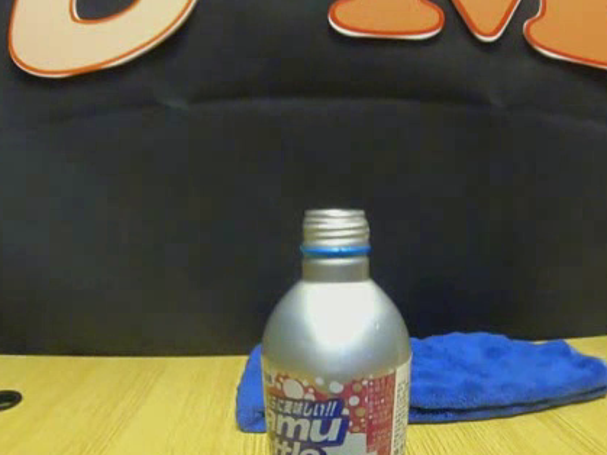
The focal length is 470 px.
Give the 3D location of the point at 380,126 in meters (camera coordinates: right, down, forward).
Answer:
(0.077, -0.120, 0.465)

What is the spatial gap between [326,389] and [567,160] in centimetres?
42.7

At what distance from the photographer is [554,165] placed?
0.440 meters

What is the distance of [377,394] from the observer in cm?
14.7

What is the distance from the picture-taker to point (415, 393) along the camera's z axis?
337mm

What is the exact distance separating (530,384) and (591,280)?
19.1cm

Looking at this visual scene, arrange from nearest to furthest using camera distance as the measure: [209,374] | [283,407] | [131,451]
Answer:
[283,407] < [131,451] < [209,374]

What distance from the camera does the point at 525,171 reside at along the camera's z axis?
0.447 metres

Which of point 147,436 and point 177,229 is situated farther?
point 177,229

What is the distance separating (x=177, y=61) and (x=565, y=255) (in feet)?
1.587

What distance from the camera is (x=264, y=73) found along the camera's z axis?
465 mm

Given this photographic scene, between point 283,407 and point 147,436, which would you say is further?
point 147,436

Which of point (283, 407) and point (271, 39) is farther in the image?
point (271, 39)

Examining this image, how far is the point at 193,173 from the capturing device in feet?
1.570

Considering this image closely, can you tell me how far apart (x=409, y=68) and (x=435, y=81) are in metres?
0.031

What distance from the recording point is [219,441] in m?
0.309

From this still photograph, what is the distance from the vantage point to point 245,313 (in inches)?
19.49

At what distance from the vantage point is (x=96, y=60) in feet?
1.522

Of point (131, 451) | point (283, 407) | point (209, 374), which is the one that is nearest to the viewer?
point (283, 407)

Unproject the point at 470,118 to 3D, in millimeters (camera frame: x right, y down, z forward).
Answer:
(169, -135, 450)

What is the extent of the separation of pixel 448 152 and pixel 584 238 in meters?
0.186

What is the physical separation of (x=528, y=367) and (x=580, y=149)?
0.268 m

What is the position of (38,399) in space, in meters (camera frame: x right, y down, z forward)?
(-0.266, 0.178, 0.374)
